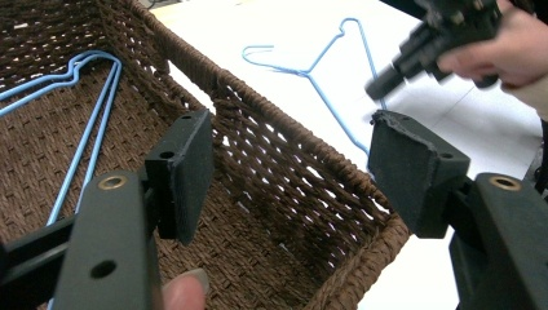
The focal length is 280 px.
Question: Which is nearest the camera out of pixel x=323, y=66 and pixel x=380, y=22?
A: pixel x=380, y=22
B: pixel x=323, y=66
Answer: B

Question: Estimate the camera's range to pixel x=348, y=114.
A: 64.0cm
B: 210.7cm
C: 35.3cm
D: 116.1cm
Answer: C

Question: Depth estimate for pixel x=372, y=94, please.
A: 22.6cm
B: 32.7cm
Answer: B

Question: how far away is pixel x=123, y=129 from the camera in this shot
A: 56.1cm
B: 28.9cm
Answer: B

Question: Which sits closer to the camera, pixel x=20, y=109 or pixel x=88, y=168, in this frame?
A: pixel x=88, y=168
B: pixel x=20, y=109
Answer: A

